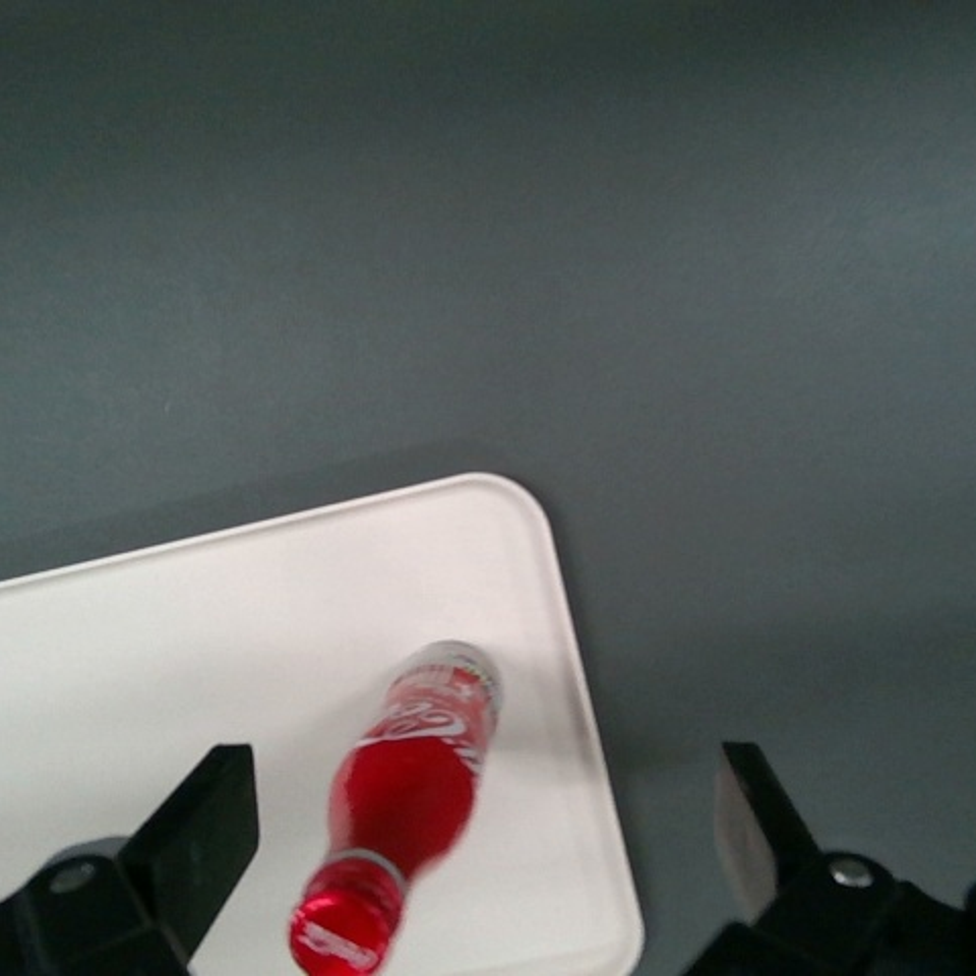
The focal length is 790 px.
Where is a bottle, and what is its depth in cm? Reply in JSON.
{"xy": [399, 783], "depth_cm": 23.4}
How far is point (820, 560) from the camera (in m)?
0.37
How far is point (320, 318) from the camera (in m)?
0.37
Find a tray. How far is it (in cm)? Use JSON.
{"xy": [112, 672], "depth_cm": 38.6}
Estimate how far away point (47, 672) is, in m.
0.39
